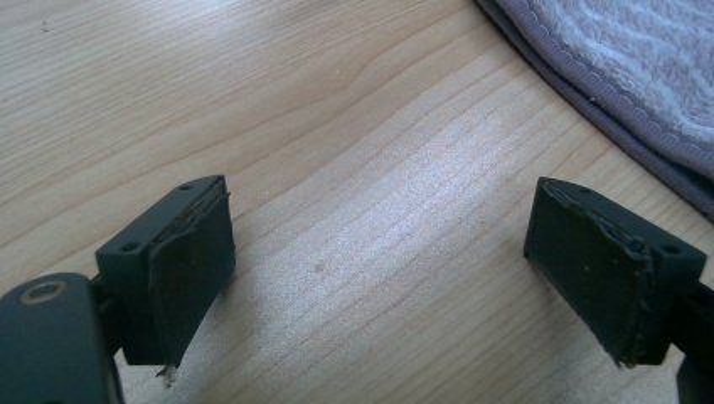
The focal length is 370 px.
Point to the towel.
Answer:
(625, 76)

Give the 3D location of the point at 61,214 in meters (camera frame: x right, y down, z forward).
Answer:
(-0.087, 0.004, 0.107)

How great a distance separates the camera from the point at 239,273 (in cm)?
10.1

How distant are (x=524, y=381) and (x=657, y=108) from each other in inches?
3.76

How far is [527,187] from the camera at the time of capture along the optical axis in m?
0.113

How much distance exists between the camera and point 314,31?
0.458ft

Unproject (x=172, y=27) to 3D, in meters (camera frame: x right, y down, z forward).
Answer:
(-0.071, -0.067, 0.139)

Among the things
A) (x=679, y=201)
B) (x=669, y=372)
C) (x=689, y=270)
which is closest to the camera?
(x=689, y=270)

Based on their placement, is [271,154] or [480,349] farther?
[271,154]

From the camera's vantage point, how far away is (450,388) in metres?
0.090

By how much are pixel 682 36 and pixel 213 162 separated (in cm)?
16.2

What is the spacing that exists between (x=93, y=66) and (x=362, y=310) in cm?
12.8

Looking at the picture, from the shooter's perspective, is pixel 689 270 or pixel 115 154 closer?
pixel 689 270

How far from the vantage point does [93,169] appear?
0.113m

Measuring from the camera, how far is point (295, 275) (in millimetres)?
101

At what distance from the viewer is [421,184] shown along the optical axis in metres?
0.113

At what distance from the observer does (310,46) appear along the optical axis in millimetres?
136

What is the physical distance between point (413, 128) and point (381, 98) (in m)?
0.016
